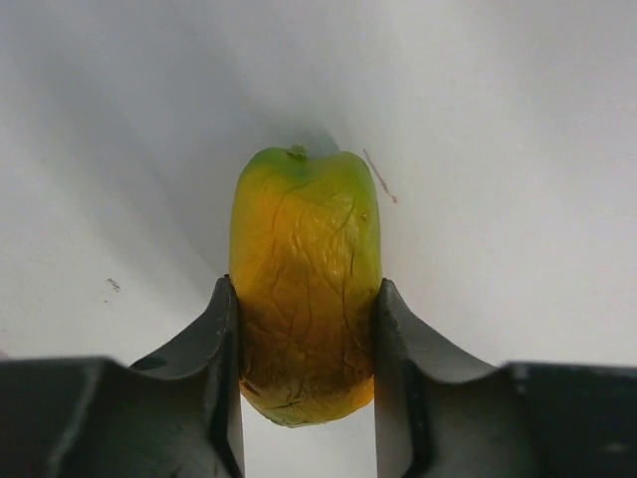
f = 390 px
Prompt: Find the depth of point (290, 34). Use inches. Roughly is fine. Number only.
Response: 5

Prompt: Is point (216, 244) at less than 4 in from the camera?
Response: no

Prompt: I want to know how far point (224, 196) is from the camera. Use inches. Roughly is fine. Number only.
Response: 6

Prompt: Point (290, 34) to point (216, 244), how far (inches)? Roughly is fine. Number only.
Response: 3

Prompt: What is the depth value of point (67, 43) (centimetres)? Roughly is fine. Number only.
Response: 13

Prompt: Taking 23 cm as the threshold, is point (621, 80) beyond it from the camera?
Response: no

